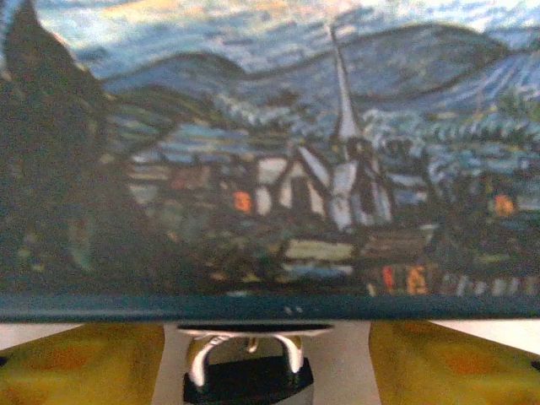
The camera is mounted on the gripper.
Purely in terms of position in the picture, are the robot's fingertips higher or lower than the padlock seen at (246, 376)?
higher
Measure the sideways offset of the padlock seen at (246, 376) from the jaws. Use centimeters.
left: 0.5 cm
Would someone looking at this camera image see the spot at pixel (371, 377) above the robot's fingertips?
no
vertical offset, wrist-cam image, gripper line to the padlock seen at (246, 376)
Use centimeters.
down: 0.4 cm
